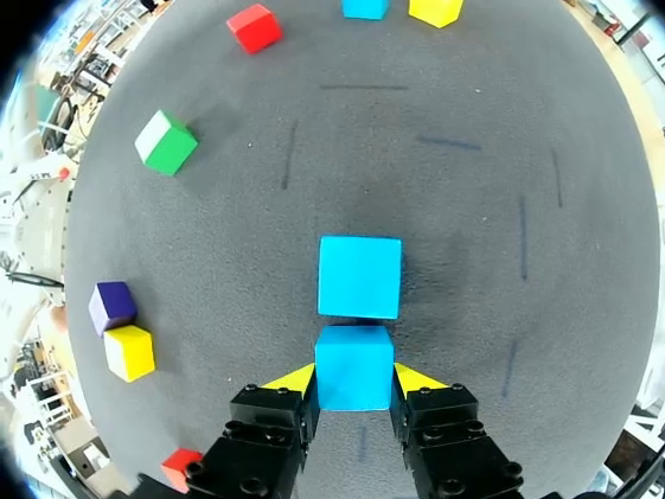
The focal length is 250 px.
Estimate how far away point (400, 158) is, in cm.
11.7
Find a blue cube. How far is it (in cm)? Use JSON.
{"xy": [353, 363], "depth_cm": 8.8}
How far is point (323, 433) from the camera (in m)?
0.124
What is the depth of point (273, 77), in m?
0.118
